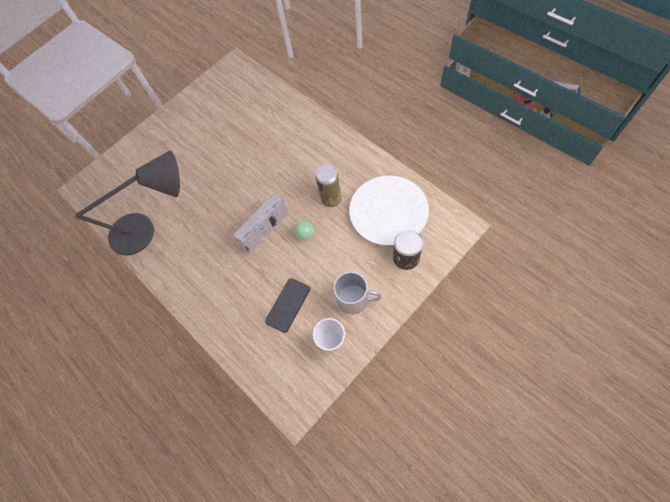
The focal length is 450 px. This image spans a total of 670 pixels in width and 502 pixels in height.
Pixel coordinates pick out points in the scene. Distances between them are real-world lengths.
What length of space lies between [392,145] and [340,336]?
1.255m

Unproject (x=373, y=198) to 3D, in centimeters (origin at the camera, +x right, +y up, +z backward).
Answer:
(11.6, 15.6, -133.0)

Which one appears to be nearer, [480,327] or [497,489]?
[497,489]

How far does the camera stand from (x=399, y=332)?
180.2 cm

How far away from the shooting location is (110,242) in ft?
4.382

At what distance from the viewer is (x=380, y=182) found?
1.336 metres

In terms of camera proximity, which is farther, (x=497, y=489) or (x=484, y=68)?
(x=484, y=68)

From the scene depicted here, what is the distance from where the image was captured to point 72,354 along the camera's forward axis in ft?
6.197

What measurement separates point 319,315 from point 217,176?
568mm

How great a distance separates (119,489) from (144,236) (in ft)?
3.347

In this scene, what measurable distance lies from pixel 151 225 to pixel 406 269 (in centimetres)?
77.3

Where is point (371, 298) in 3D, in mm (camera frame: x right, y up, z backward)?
(97, -126, -1185)

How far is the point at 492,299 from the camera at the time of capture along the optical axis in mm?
1822

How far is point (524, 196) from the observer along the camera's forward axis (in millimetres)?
1991

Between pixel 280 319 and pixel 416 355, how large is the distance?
0.763 metres

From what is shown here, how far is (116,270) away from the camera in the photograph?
79.77 inches

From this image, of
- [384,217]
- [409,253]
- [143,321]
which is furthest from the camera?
[143,321]

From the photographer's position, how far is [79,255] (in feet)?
6.806

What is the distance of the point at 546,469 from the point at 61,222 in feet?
7.634

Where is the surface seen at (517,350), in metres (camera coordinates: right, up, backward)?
(0.711, -0.389, -1.733)

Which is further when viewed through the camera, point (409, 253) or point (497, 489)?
point (497, 489)

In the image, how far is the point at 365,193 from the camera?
4.360ft

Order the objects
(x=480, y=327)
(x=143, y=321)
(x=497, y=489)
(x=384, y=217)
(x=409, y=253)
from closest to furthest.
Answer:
(x=409, y=253)
(x=384, y=217)
(x=497, y=489)
(x=480, y=327)
(x=143, y=321)
